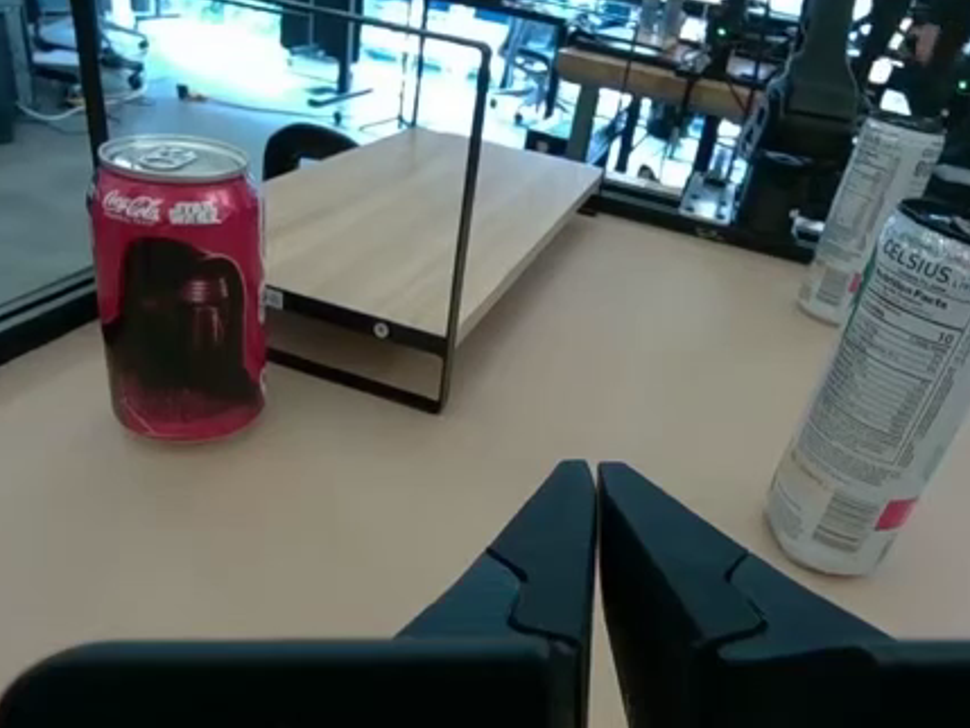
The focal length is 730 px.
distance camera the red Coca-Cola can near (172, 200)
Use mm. 265
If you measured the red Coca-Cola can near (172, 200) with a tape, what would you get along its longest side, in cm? 12.5
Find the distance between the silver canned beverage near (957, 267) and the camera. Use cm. 25.6
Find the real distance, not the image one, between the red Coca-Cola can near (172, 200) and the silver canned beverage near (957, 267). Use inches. 11.1
